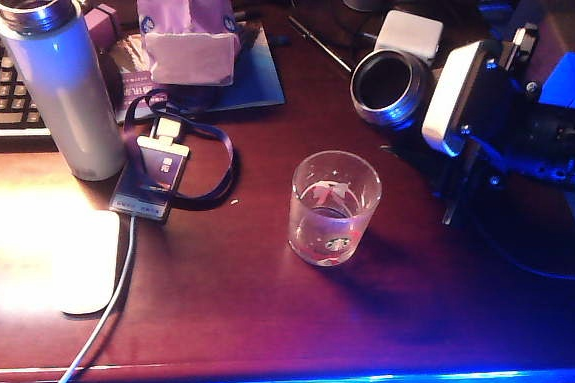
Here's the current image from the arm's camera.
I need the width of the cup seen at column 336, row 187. Approximately 7.4 centimeters.
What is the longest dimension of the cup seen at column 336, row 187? Approximately 11.2 centimeters.
